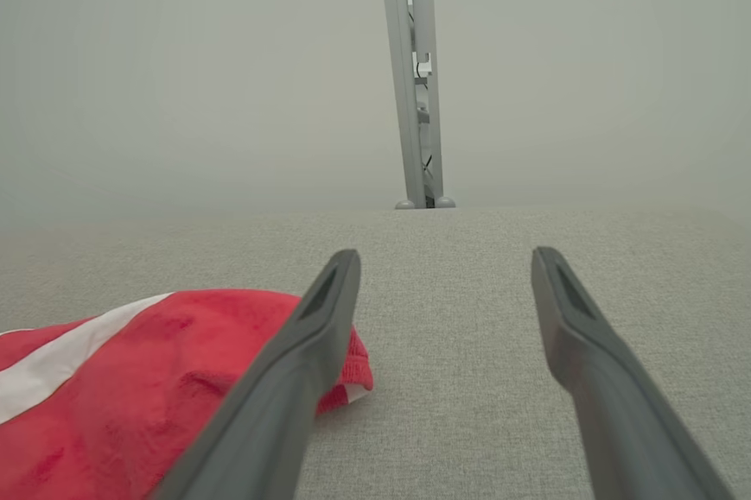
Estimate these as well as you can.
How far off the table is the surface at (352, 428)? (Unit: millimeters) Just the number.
0
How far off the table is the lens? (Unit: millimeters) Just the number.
227
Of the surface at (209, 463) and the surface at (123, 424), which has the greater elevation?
surface at (209, 463)
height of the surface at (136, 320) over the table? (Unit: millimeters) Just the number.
54
